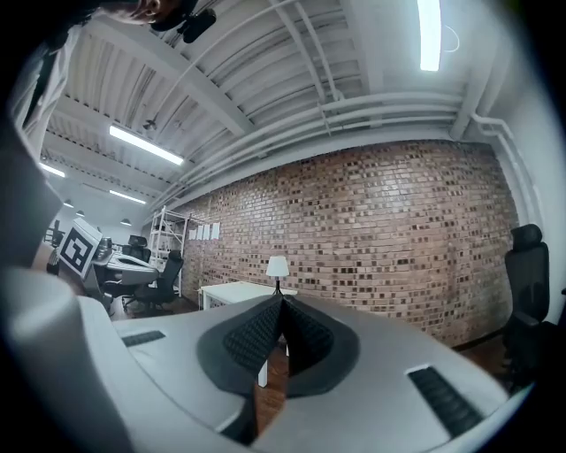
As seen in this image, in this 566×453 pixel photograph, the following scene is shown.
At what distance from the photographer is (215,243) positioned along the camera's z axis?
206.5 centimetres

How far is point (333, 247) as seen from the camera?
1.237 meters

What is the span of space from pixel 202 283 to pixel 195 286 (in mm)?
287

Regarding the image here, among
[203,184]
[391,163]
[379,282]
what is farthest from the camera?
[203,184]

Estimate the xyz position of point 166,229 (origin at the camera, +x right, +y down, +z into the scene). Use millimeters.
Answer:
(-2630, 92, 2465)

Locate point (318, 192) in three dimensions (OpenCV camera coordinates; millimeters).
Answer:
(401, -368, 1427)

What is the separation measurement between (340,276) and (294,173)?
1.304 meters

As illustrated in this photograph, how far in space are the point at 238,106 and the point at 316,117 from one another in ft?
3.315

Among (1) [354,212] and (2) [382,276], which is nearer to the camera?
(2) [382,276]

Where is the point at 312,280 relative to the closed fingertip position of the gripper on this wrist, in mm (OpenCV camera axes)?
(307, 501, 1153)

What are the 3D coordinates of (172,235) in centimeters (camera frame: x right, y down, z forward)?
(-259.6, 24.3, 263.0)

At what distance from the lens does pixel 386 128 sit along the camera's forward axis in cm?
116.6

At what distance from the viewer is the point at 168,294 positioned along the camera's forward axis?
139.9 cm

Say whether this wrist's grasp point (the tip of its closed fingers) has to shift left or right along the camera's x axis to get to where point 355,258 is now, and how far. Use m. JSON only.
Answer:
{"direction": "right", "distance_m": 0.683}

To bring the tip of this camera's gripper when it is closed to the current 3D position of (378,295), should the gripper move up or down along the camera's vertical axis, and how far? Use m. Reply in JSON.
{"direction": "down", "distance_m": 0.571}

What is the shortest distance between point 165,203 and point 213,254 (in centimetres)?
327.3

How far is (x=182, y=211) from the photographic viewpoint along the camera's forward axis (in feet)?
9.958

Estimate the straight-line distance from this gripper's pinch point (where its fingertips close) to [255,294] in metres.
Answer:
1.225

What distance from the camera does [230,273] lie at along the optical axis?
177.2 cm

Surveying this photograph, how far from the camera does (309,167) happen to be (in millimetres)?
1553

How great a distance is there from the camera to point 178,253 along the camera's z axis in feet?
5.775

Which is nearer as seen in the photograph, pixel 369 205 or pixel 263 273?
pixel 369 205

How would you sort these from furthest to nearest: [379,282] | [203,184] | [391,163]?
[203,184]
[391,163]
[379,282]

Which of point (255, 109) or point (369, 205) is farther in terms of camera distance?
point (255, 109)

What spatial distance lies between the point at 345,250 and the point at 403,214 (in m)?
0.659

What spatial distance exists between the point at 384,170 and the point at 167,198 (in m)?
4.875

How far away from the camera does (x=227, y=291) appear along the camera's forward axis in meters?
1.140
